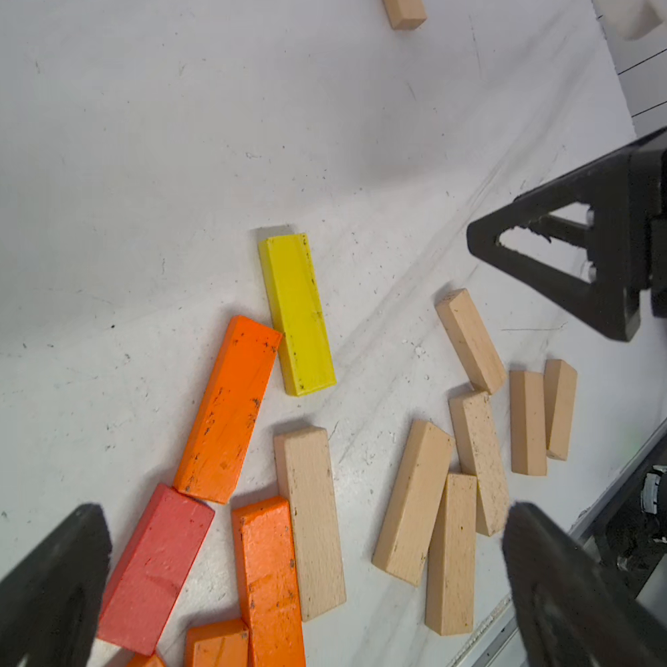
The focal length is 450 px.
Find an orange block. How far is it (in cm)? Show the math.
Location: (218, 443)
Edges: (202, 401), (256, 419)
Size in pixels = sqrt((256 - 202)^2 + (419 - 401)^2) = 57 px
True size: about 3.1 cm
Distance = focal length * true size / size in pixels = 450 * 3.1 / 57 = 24.5 cm
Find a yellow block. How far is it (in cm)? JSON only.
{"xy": [285, 251], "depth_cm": 27.1}
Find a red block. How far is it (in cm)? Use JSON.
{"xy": [147, 579], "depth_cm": 20.6}
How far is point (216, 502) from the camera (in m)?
0.239
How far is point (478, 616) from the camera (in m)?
0.318
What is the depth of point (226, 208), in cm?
27.2
